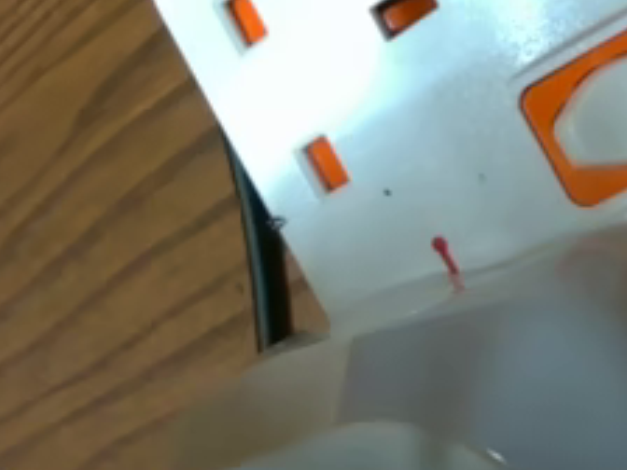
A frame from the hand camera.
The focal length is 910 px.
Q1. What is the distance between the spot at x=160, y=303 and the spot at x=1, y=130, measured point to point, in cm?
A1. 5.2

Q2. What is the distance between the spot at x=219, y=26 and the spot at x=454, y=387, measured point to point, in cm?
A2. 6.4

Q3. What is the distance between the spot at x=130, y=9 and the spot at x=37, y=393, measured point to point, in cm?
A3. 10.0

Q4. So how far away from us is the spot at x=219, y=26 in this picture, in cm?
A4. 12.3

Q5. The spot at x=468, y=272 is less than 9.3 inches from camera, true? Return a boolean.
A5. true

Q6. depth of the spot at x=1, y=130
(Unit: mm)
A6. 199

